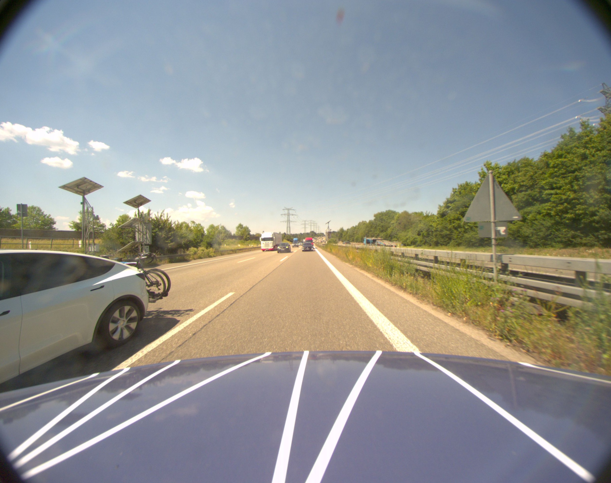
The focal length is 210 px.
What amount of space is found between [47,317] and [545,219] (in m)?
37.2

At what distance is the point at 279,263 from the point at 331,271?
684 cm

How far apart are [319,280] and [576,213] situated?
28412 millimetres

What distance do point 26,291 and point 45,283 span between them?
27 centimetres

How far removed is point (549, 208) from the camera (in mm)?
24093

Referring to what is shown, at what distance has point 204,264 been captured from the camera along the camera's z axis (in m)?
19.0

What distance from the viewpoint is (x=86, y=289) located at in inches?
122

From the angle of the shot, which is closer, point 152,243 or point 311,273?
point 311,273

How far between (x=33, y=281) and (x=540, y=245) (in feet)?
125

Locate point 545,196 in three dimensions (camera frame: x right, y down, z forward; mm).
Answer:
(26835, -5339, 24083)

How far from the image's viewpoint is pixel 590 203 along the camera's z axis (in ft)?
65.5

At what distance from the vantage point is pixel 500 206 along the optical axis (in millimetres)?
4527

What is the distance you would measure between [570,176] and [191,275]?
3559 cm

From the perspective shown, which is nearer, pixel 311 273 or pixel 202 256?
pixel 311 273

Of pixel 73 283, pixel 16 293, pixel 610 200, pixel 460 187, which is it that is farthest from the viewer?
pixel 460 187

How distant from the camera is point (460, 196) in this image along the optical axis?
38884 mm

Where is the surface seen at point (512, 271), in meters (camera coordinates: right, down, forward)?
(4.23, 0.57, 4.42)

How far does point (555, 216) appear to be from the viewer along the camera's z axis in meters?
23.5

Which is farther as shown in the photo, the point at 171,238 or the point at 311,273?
the point at 171,238

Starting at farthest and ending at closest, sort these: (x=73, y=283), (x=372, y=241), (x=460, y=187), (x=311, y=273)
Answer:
(x=372, y=241), (x=460, y=187), (x=311, y=273), (x=73, y=283)

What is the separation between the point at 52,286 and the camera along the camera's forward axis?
271 centimetres

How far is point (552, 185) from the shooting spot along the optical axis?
79.1ft

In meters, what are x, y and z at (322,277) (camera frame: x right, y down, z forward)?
(0.74, 1.58, 10.08)
